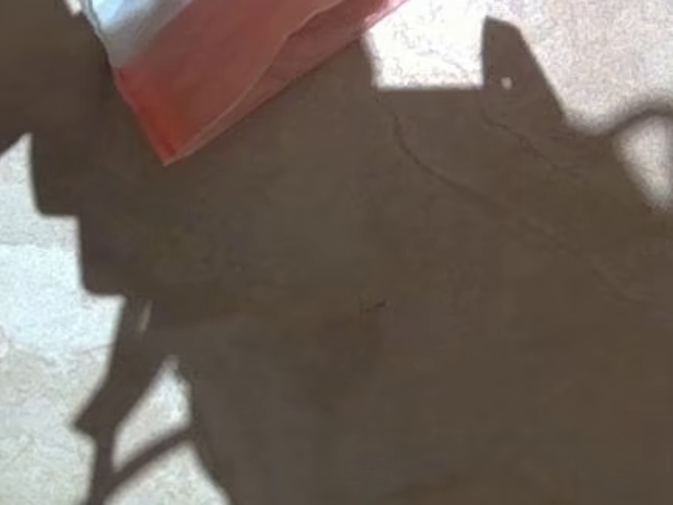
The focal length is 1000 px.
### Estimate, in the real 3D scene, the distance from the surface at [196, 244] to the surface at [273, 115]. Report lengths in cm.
The actual distance between the surface at [196, 244] and the surface at [273, 115] is close to 4.0 centimetres.

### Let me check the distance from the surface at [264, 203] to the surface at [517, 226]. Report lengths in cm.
Going straight from the surface at [264, 203] to the surface at [517, 226] covers 6.7 centimetres.

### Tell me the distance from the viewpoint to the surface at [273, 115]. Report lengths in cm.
As far as I can tell, the surface at [273, 115] is 25.3 centimetres from the camera.

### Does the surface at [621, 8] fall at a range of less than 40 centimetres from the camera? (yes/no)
yes

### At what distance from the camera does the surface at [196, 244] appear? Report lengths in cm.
The surface at [196, 244] lies at roughly 26.3 centimetres from the camera.

